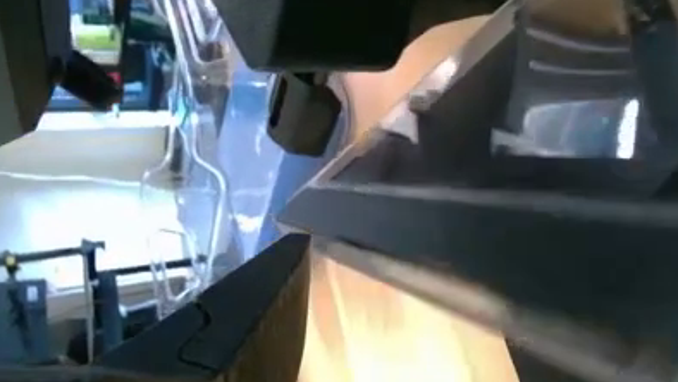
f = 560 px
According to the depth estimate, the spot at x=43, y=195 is four hundred forty-seven centimetres from the camera.
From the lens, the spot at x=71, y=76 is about eleven centimetres away.
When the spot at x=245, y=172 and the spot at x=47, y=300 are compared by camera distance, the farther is the spot at x=47, y=300.
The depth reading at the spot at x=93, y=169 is four hundred eighty centimetres.
